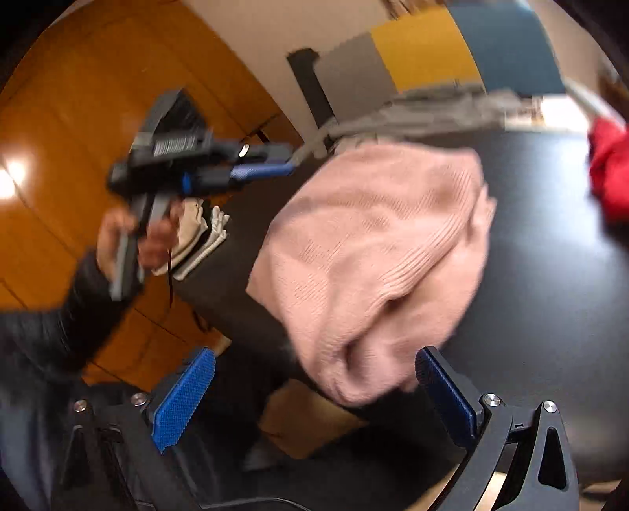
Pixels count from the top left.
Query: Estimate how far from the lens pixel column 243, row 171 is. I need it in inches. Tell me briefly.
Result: Maybe 8.5 inches.
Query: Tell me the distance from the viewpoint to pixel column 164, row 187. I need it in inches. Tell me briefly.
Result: The depth is 7.7 inches.
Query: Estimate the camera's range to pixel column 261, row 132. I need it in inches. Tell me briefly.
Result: It's 53.7 inches away.
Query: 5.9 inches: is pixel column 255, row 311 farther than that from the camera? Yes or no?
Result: yes
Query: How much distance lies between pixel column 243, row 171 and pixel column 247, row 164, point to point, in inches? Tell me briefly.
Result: Around 0.4 inches.
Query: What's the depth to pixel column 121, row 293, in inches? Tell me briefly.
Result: Approximately 7.1 inches.
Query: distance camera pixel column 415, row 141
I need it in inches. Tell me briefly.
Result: The camera is 16.8 inches from pixel column 415, row 141.
